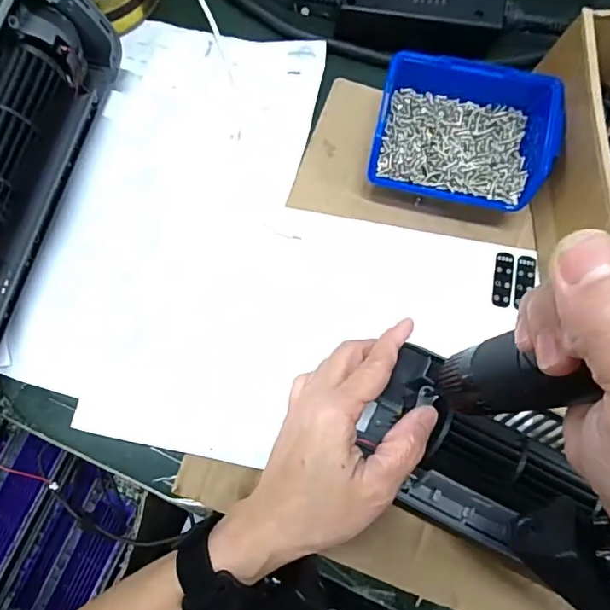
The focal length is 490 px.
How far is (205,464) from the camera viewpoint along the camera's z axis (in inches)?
12.29

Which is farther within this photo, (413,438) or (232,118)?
(232,118)

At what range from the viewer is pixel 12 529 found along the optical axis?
57.3cm

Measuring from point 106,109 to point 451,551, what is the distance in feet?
1.30

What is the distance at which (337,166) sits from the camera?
14.89 inches

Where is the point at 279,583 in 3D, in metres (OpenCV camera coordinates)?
(-0.015, 0.165, 0.276)

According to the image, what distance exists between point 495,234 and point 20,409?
350 millimetres

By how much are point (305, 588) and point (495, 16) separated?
40.2 cm

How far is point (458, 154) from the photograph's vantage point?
0.37m

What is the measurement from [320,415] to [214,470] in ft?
0.32

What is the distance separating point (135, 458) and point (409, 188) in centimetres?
26.5

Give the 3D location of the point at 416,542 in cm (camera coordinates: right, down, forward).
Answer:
(7.0, 15.5, 31.9)

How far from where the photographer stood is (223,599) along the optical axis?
24.4 centimetres

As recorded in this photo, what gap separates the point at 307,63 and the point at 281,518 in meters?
0.32

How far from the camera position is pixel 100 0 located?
13.94 inches

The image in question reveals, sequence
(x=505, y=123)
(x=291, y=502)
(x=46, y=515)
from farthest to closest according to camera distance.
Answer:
(x=46, y=515) > (x=505, y=123) > (x=291, y=502)

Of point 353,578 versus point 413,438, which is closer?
point 413,438

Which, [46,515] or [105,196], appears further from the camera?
[46,515]

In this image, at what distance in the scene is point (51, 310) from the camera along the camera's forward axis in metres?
0.32

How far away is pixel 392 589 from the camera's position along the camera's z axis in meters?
0.31

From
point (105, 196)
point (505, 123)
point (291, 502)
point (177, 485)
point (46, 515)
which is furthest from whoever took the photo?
point (46, 515)

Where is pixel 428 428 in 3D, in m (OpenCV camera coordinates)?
(0.066, 0.069, 0.278)

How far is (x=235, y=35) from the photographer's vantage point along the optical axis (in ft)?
1.29
